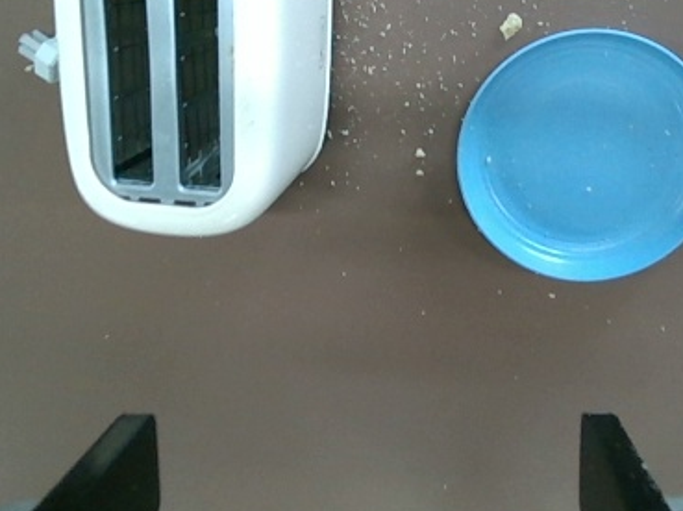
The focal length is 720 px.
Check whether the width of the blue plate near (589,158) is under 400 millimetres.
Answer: Yes.
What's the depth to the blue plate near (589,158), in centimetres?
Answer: That's 56.0 centimetres.
